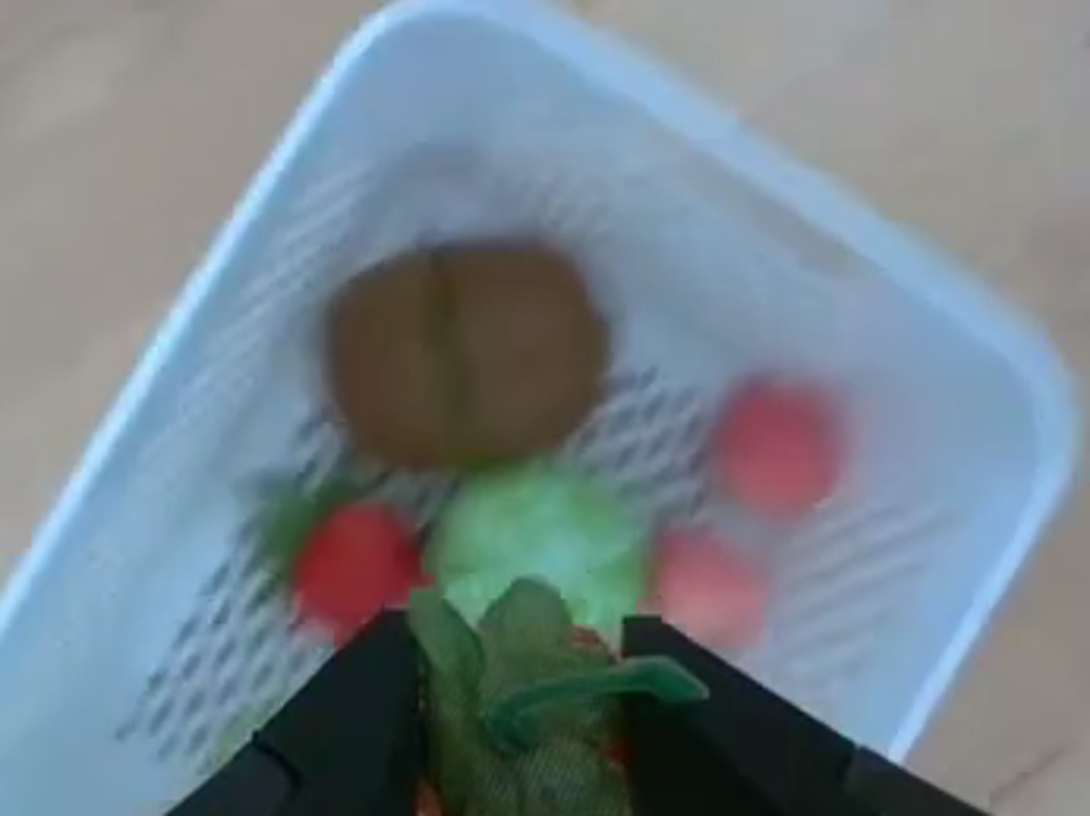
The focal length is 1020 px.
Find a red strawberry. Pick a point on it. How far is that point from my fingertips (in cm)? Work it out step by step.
Where the fingertips would meet: pixel (537, 674), depth ≈ 11.0 cm
Red strawberry: pixel (782, 442), depth ≈ 24.3 cm
Ahead = object depth − fingertip depth = 24.3 − 11.0 = 13.3 cm
Right of the fingertips ≈ 7.1 cm
Down from the fingertips ≈ -3.2 cm
Total distance = √(ahead² + right² + down²) = √(13.3² + 7.1² + (-3.2)²) = 15.4 cm
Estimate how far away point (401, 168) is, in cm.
22.7
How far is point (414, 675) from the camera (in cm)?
9.2
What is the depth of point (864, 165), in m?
0.258
